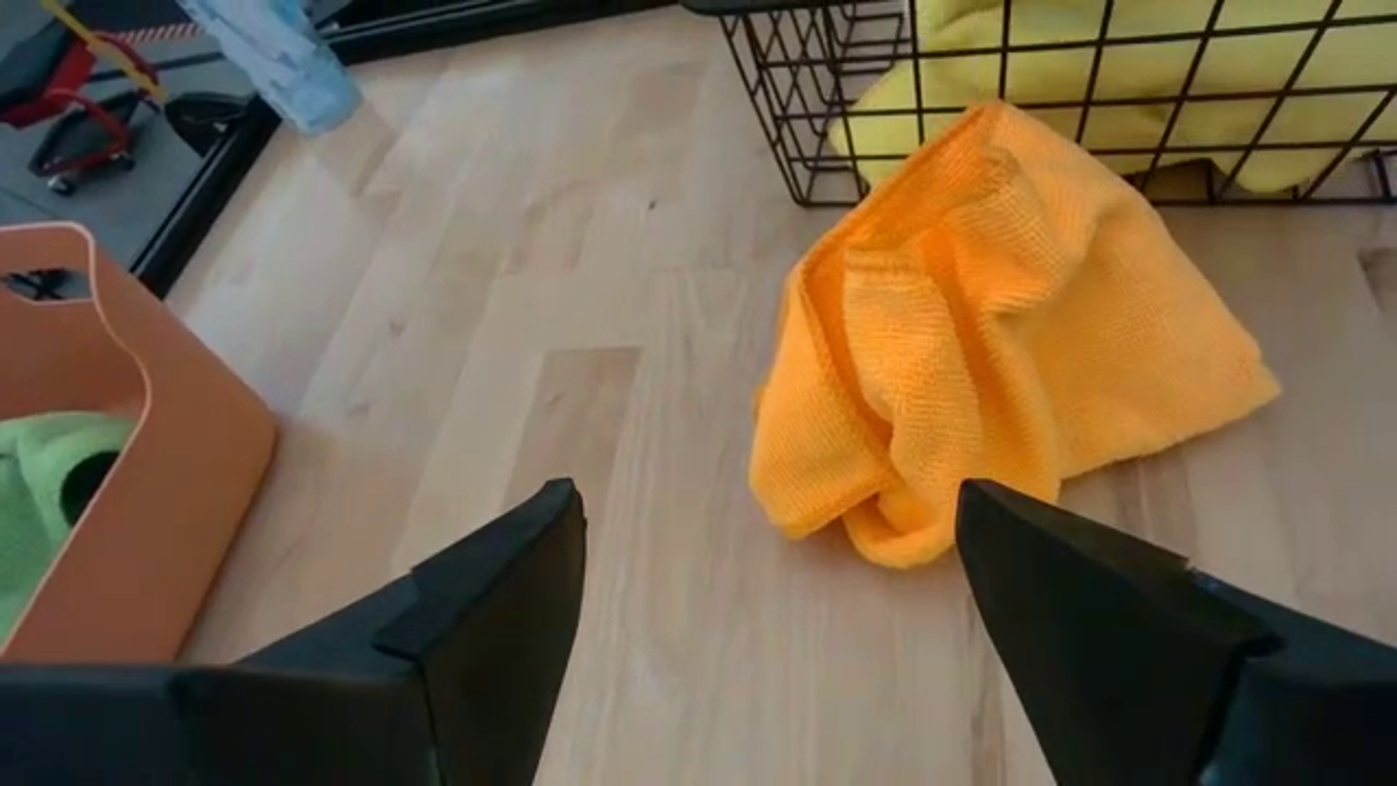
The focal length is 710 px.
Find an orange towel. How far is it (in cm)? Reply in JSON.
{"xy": [1016, 346], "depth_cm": 20.5}
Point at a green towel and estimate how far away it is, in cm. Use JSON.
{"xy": [60, 446], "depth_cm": 27.5}
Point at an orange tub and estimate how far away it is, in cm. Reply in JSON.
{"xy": [84, 348], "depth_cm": 36.1}
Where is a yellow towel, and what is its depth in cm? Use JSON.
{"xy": [1249, 62], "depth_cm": 23.9}
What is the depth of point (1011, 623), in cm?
9.1
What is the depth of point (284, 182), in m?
0.505
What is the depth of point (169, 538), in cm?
29.6
